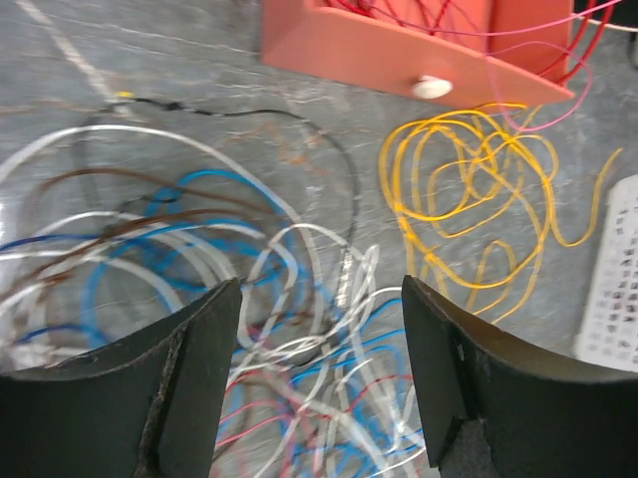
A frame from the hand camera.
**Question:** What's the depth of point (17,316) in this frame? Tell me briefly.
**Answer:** It's roughly 161 mm from the lens.

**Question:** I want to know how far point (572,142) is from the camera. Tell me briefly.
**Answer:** I'd estimate 361 mm.

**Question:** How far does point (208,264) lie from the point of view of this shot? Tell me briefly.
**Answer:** Point (208,264) sits about 199 mm away.

